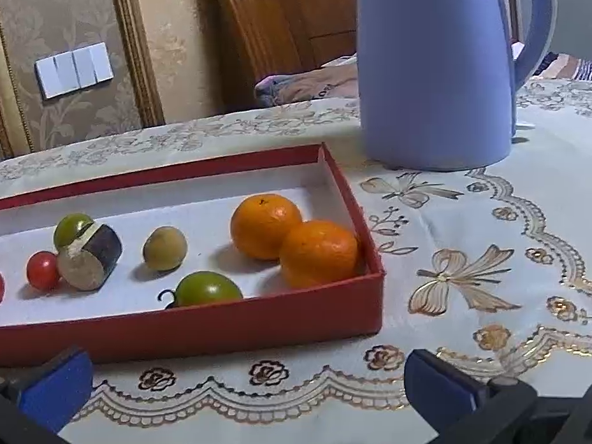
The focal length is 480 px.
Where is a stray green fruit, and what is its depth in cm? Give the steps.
Position in the image: (164, 251)
Opposite edges: (165, 226), (165, 271)
Size in the image = 271 − 226 = 45 px
True size ≈ 2.8 cm
Distance = focal length × true size / size in the image = 480 × 2.8 / 45 = 29.9 cm
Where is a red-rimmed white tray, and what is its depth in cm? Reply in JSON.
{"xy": [118, 323], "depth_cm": 21.3}
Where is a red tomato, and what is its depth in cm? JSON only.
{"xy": [43, 274], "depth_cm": 29.9}
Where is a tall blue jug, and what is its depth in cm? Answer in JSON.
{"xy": [440, 78], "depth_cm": 35.5}
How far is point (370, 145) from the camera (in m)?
0.42
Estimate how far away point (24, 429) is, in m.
0.07
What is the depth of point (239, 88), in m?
1.26
